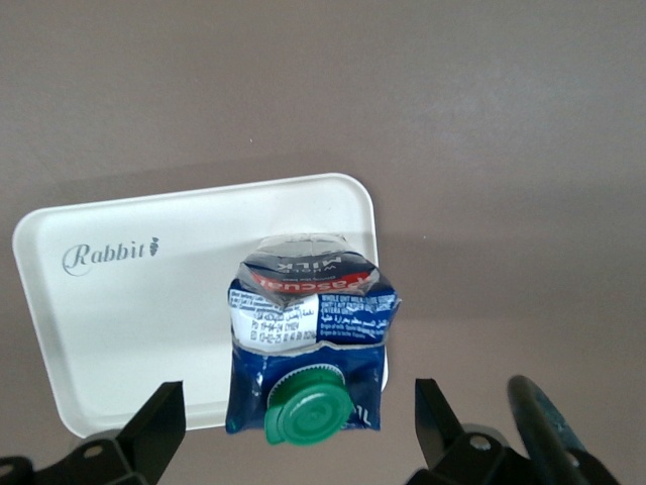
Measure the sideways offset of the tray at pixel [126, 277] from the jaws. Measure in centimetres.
left: 15.9 centimetres

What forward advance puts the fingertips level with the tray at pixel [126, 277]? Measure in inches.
6.9 inches

